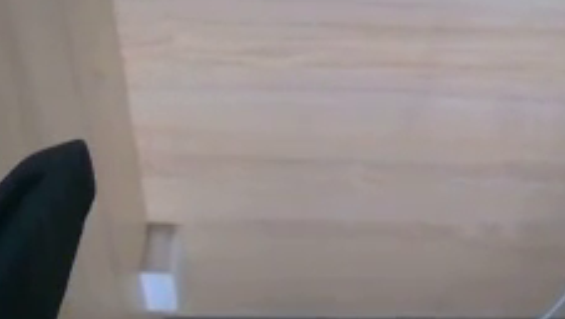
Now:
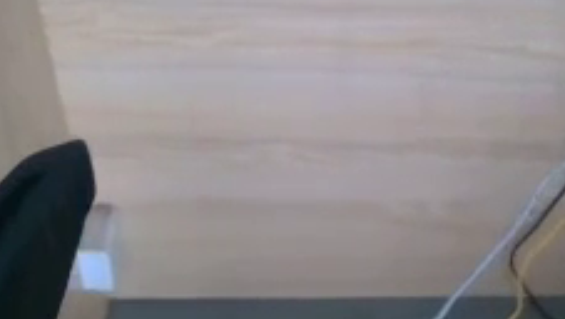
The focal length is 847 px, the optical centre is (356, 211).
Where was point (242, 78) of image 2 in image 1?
[321, 100]
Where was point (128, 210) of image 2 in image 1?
[193, 229]
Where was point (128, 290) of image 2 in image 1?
[190, 309]
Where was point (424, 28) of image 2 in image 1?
[512, 51]
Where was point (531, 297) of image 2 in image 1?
out of view
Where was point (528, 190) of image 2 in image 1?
out of view
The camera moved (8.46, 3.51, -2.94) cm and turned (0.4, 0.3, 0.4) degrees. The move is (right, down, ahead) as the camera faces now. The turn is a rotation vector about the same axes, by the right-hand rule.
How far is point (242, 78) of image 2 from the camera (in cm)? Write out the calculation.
In image 1: (321, 100)
Lens distortion: small
Corrected for the turn = (321, 100) rotated by (-0.4, -0.3, -0.4) degrees = (316, 106)
Shift in x = 316 - 242 = 74 px
Pixels from centre = 316 - 356 = -40 px
Depth = (focal length × move right - pixels from centre × move ahead) / shift = (847 × 8.46 - (-40) × (-2.94)) / 74 = (7165.62 - 117.6) / 74 = 7048.02 / 74 = 95.2 cm
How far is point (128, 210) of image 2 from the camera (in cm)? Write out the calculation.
In image 1: (193, 229)
Lens distortion: small
Corrected for the turn = (193, 229) rotated by (-0.4, -0.3, -0.4) degrees = (189, 236)
Shift in x = 189 - 128 = 61 px
Pixels from centre = 189 - 356 = -167 px
Depth = (focal length × move right - pixels from centre × move ahead) / shift = (847 × 8.46 - (-167) × (-2.94)) / 61 = (7165.62 - 490.98) / 61 = 6674.64 / 61 = 109.4 cm
